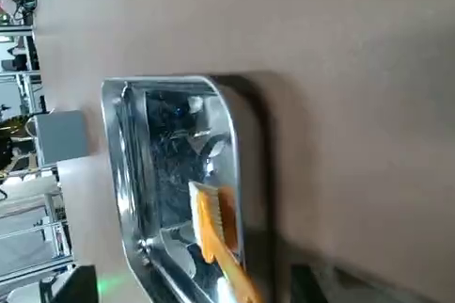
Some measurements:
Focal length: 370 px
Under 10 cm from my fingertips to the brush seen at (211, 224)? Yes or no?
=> Yes.
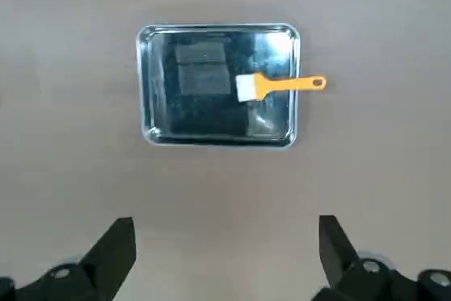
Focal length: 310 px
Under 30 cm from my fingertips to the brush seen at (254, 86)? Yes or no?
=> No.
